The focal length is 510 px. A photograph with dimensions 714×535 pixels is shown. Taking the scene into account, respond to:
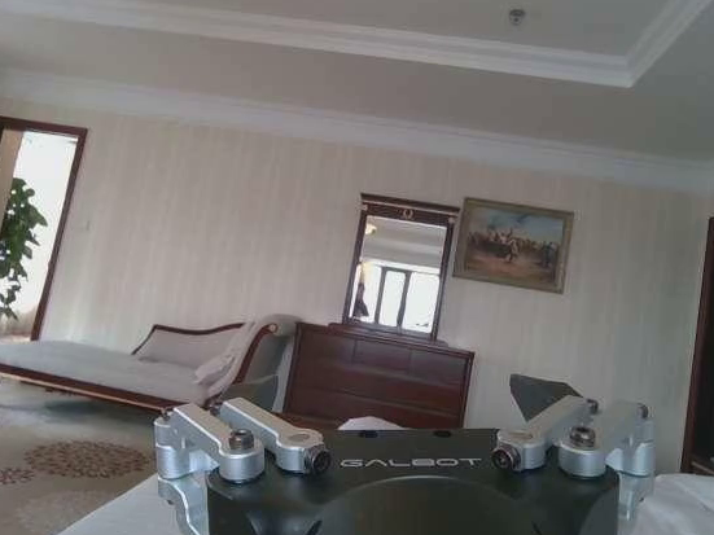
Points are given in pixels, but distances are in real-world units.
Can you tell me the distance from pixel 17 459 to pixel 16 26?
8.935 ft

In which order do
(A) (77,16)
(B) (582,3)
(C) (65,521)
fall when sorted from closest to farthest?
(C) (65,521)
(B) (582,3)
(A) (77,16)

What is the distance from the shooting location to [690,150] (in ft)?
11.193

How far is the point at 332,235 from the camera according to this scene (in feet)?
12.490

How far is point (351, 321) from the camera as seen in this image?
3.686 metres

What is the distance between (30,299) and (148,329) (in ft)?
4.861

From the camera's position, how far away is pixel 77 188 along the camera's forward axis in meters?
4.010

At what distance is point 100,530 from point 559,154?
359.5cm

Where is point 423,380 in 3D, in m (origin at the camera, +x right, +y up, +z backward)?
(0.412, -0.705, -3.189)

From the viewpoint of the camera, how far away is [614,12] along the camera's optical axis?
237.4 cm

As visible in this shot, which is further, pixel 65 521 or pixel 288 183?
pixel 288 183

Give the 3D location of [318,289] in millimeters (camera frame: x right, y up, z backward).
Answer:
(-286, -162, -3771)

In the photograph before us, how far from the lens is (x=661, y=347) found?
3489 millimetres

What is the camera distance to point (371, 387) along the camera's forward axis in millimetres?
3210

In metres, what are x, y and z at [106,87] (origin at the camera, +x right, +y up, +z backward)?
(-1.991, 1.434, -4.083)

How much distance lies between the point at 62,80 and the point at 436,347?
3.607 metres

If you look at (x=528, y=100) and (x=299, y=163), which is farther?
(x=299, y=163)

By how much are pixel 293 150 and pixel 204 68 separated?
0.840m

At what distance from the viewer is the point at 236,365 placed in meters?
3.054

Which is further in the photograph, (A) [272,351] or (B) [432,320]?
(B) [432,320]

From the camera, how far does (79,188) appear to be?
13.149 feet

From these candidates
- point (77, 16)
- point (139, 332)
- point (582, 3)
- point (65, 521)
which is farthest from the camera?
point (139, 332)

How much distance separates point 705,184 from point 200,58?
3615mm
